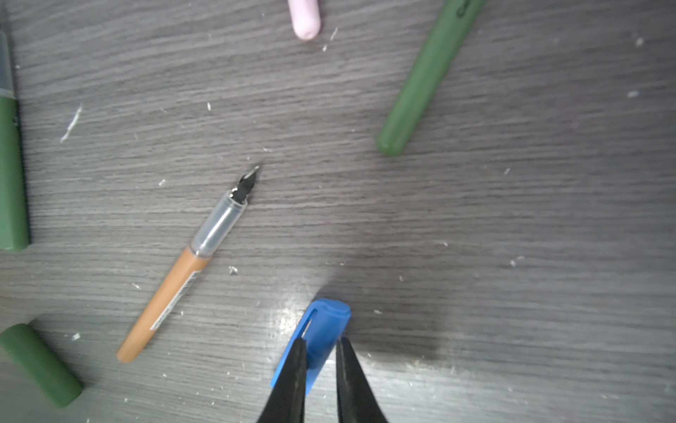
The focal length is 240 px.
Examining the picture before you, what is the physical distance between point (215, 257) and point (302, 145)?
67 mm

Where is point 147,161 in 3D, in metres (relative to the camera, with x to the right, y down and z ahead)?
(-0.088, -0.024, 0.117)

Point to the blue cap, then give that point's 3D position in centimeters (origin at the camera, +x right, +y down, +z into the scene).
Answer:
[321, 329], at (-0.2, 4.4, 9.6)

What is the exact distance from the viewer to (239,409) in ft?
0.410

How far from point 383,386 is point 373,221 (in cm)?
6.9

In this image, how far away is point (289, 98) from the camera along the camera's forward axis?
3.86 inches

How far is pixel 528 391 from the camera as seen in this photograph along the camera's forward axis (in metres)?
0.092

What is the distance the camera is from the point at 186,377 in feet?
0.426

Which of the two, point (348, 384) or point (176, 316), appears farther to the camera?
point (176, 316)

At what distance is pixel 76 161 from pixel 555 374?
23.9 centimetres

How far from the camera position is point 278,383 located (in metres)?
0.071

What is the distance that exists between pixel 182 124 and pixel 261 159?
0.139 feet

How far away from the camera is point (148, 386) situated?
0.451 ft

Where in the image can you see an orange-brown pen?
(183, 271)

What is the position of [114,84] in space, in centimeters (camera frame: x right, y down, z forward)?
(-10.3, -5.9, 11.6)

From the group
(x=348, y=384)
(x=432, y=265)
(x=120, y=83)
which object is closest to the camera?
(x=348, y=384)

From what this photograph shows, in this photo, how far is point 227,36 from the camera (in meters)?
0.100

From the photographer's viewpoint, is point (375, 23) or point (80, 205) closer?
point (375, 23)

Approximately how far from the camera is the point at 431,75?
0.082 metres
